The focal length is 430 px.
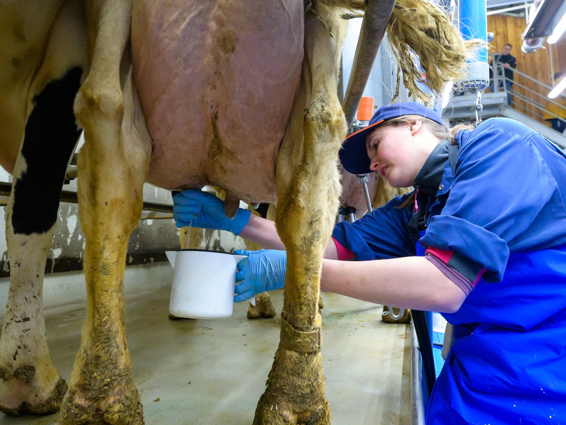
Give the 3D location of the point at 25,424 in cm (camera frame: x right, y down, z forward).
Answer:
(-79, 65, 131)

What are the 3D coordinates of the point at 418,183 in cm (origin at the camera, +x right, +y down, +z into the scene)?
(45, -10, 146)

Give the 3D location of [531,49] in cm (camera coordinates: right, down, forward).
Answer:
(418, -273, 743)

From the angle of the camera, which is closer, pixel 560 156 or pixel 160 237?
pixel 560 156

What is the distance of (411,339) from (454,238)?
1360mm

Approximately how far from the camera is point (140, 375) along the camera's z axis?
71.4 inches

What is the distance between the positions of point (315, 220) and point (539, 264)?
0.60m

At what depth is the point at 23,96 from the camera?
1476 millimetres

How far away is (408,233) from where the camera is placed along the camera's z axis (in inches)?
69.0

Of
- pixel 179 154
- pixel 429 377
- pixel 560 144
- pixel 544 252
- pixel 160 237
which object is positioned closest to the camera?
pixel 544 252

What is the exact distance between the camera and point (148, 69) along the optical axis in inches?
48.5

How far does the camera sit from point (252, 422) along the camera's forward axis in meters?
1.31

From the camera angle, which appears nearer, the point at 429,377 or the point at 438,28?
the point at 438,28

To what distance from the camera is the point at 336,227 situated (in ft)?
6.08

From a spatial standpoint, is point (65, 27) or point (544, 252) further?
point (65, 27)

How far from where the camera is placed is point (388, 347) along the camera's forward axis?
250 centimetres

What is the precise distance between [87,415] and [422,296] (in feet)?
2.84

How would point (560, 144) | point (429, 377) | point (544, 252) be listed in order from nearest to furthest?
point (544, 252) < point (429, 377) < point (560, 144)

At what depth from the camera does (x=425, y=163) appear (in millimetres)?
1441

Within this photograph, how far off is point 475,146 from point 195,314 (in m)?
0.96

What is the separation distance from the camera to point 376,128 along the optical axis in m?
1.63

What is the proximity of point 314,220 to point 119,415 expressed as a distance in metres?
0.70

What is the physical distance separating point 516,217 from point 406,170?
468mm
